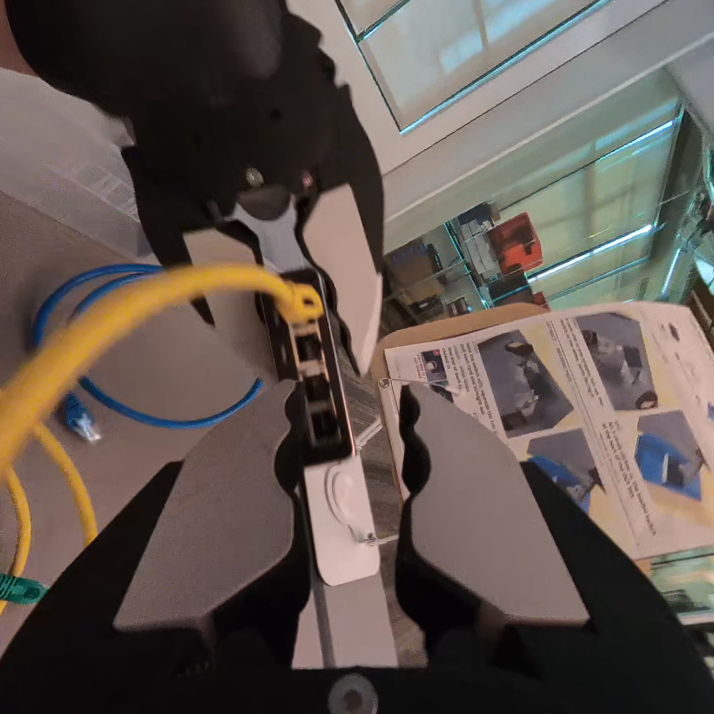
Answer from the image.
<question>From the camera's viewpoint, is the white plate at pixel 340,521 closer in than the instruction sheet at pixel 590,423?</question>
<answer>nope</answer>
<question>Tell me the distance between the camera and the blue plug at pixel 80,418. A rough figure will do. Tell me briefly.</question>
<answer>Somewhere near 290 mm.</answer>
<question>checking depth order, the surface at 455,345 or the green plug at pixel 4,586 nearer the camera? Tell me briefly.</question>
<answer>The closer one is the green plug at pixel 4,586.</answer>
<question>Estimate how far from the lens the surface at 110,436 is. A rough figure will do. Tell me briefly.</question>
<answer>About 320 mm from the camera.</answer>
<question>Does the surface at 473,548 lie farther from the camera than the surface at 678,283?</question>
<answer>nope</answer>
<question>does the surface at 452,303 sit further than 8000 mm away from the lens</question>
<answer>nope</answer>
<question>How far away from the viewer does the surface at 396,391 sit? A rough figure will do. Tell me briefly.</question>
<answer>That's 491 mm.</answer>
